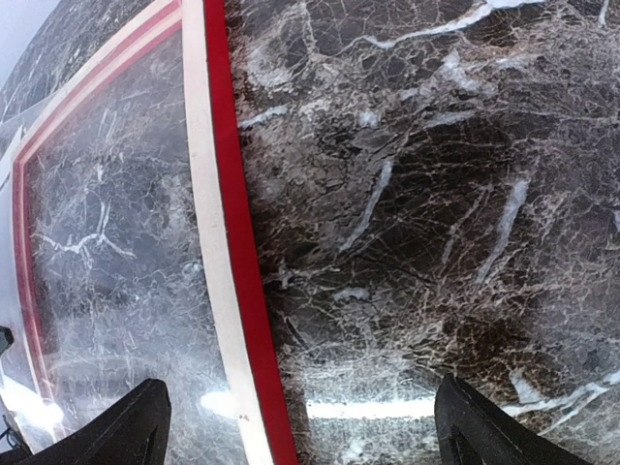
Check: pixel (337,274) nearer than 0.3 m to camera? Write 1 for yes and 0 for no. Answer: 1
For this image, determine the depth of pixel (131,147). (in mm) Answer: 197 mm
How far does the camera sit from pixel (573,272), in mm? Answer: 95 mm
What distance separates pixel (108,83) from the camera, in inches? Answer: 8.4 in
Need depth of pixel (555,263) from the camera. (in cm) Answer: 9.8 cm
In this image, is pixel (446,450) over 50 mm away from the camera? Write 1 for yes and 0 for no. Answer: 1
